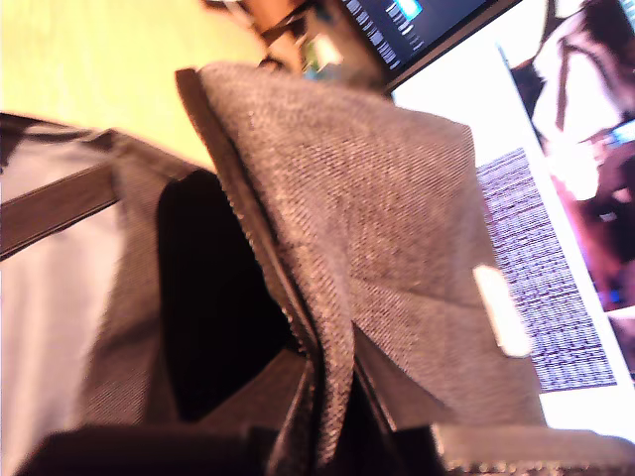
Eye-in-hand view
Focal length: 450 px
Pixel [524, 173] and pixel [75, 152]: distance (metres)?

Approx. 0.442 metres.

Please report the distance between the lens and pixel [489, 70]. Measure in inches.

Approx. 20.7 inches.

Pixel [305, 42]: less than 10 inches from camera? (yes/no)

No.

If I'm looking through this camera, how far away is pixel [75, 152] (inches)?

Approx. 11.7 inches.

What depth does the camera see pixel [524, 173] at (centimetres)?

Approx. 50.7 centimetres.

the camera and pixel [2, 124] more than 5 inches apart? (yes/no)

Yes.

